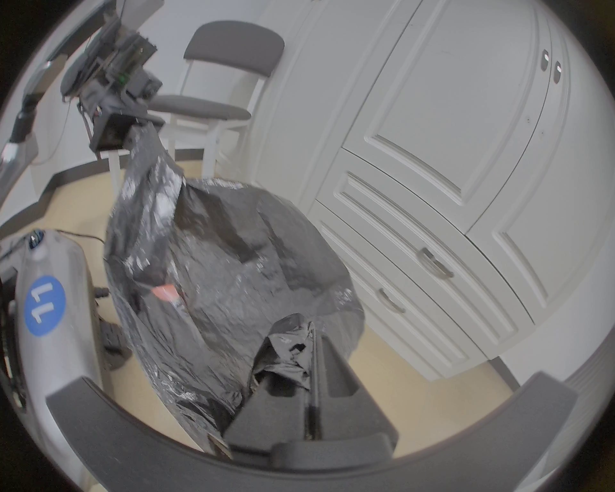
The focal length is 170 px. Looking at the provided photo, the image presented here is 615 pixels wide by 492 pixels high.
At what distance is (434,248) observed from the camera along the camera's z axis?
356 mm

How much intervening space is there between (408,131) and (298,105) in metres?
0.373

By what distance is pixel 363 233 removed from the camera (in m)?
0.472

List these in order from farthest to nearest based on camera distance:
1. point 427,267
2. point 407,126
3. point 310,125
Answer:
point 310,125, point 427,267, point 407,126

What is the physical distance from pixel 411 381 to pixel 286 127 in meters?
1.034

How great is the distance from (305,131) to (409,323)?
0.706m

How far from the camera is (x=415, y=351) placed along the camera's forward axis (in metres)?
0.459

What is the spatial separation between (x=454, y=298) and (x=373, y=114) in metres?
0.532

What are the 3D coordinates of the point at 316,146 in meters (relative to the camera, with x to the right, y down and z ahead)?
(0.032, -0.317, 0.472)

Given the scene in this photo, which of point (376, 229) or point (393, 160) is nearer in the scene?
point (393, 160)

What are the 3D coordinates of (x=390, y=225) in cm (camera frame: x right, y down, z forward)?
(22.4, -5.9, 41.4)

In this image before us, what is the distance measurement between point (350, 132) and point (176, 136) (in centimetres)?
44.5

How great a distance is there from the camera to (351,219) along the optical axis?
0.482m

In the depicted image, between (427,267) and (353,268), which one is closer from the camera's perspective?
(427,267)

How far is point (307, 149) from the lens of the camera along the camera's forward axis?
0.496m

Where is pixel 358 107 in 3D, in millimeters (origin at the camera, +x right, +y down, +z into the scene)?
(142, -381, 355)

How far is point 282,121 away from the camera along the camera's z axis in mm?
517

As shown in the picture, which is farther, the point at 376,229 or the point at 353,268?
the point at 353,268

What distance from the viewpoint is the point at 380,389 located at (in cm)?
39.8

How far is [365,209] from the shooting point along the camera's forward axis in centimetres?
44.7

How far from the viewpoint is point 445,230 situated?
0.328 metres

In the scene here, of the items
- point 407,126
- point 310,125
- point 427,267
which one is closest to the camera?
point 407,126

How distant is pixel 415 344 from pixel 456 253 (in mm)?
338
